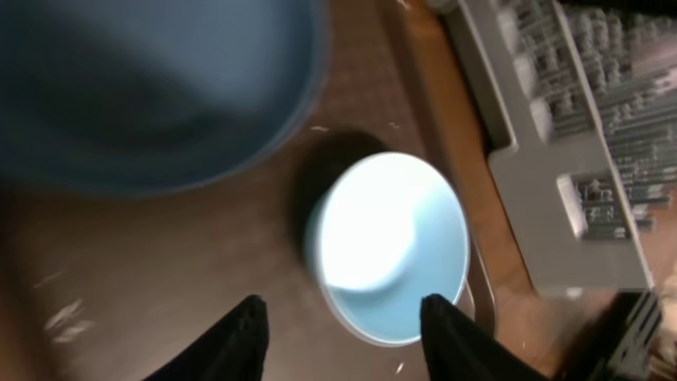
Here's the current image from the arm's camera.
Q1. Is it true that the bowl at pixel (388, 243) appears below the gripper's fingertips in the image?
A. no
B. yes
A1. A

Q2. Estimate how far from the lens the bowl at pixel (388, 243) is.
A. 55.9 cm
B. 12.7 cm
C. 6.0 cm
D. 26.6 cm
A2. D

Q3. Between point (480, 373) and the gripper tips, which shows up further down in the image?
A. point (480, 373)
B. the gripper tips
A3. A

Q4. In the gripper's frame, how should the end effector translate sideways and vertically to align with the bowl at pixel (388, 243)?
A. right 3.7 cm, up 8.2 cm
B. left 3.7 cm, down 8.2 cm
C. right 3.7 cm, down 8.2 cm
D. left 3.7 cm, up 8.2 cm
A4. C

